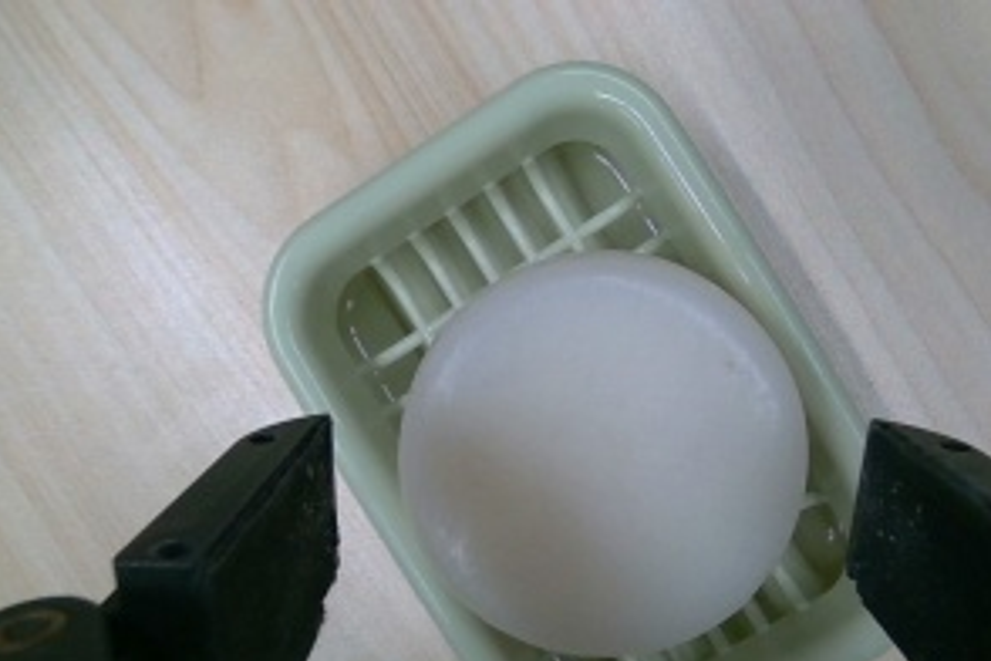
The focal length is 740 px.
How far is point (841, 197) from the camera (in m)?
0.156
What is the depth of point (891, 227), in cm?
15.6
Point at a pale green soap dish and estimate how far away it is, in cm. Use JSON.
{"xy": [564, 173], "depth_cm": 14.7}
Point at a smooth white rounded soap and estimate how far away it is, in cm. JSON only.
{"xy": [605, 440], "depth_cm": 11.0}
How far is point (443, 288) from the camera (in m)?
0.149
